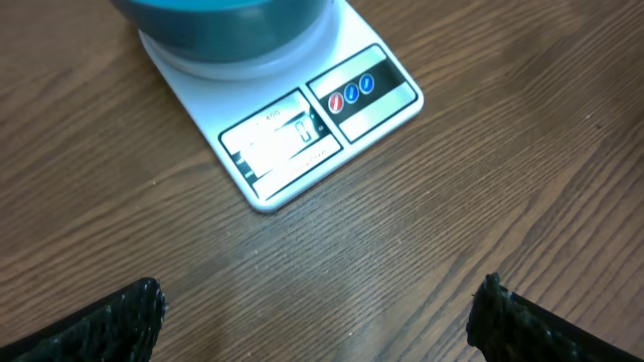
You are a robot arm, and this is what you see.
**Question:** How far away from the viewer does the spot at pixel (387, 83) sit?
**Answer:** 244 millimetres

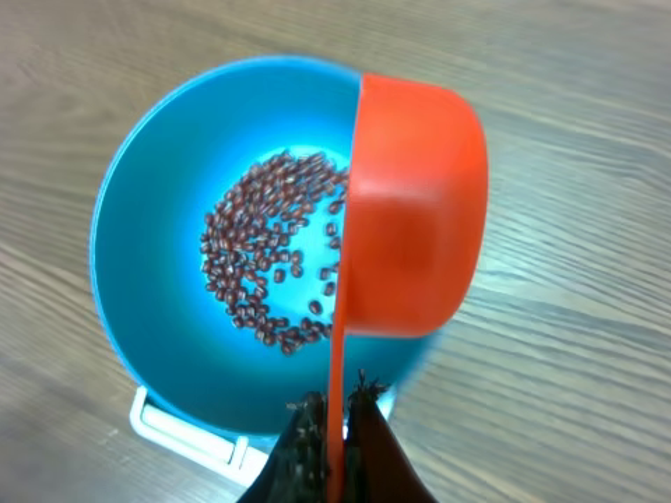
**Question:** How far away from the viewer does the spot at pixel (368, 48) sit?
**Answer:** 302 millimetres

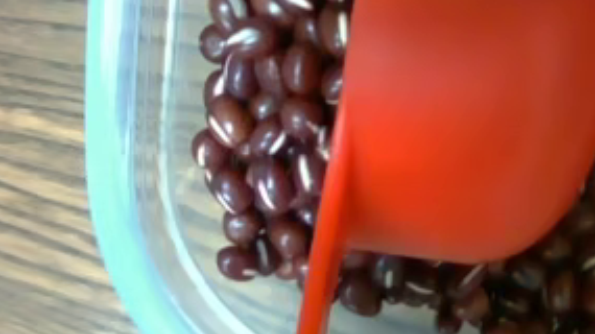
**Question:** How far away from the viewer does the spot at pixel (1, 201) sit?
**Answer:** 195 millimetres

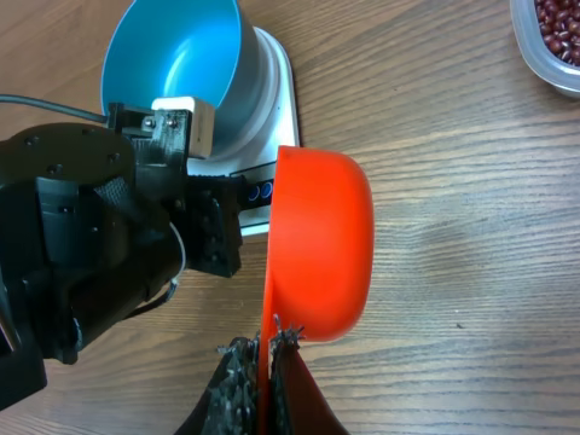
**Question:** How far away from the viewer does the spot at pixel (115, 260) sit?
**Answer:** 201 millimetres

